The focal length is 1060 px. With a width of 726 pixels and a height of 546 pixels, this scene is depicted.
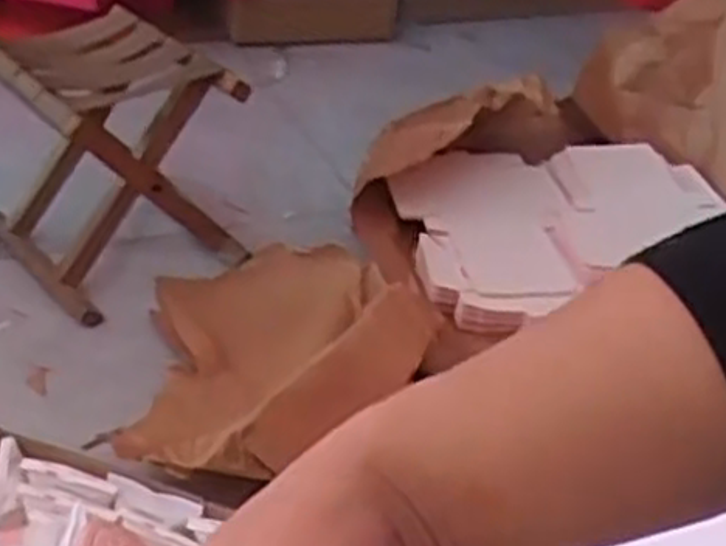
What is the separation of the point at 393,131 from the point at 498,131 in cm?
17.9

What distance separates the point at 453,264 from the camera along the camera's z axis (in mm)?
1380

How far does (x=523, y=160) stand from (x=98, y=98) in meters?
0.631

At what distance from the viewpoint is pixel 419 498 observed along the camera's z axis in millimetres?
277

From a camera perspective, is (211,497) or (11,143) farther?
(11,143)

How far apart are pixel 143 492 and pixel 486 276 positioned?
0.593 m

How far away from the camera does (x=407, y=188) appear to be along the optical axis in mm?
1416

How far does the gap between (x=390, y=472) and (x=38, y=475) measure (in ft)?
2.283

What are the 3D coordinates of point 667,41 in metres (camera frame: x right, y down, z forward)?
(0.441, -0.336, 1.559)

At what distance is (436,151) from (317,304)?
1.115ft

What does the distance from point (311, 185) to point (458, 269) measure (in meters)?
0.283

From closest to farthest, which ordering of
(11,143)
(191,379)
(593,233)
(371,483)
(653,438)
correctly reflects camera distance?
1. (371,483)
2. (653,438)
3. (191,379)
4. (593,233)
5. (11,143)

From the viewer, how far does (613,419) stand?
0.304m

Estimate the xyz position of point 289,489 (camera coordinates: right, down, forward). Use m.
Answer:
(-0.018, 0.052, 0.254)

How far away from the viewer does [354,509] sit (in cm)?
25.0

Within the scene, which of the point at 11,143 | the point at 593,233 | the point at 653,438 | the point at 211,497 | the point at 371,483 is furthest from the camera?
the point at 11,143

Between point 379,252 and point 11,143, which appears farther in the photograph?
point 11,143

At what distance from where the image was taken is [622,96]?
1619 mm

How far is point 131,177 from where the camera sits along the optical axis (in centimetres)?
120.1

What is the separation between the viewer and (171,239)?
141.7 centimetres

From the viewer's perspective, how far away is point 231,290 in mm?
1220

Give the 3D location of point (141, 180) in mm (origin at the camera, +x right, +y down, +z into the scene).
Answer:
(-253, -106, 1215)
